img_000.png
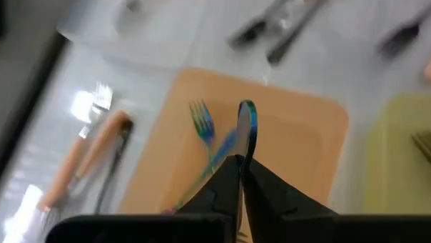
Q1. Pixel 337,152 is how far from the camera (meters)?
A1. About 0.262 m.

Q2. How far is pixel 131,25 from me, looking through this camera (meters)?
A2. 0.397 m or so.

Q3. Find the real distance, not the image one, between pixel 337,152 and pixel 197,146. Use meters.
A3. About 0.170 m, straight-line.

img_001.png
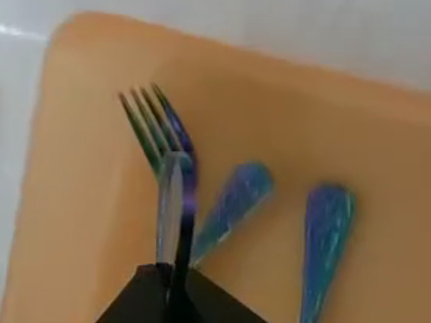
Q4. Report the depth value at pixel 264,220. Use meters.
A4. Pixel 264,220 sits about 0.234 m away.

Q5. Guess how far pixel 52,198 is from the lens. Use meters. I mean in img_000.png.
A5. 0.323 m or so.

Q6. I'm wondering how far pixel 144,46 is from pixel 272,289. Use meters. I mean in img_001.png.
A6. Approximately 0.128 m.

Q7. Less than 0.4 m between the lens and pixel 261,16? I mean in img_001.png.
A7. yep

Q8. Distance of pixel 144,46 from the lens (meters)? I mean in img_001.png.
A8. Its depth is about 0.243 m.

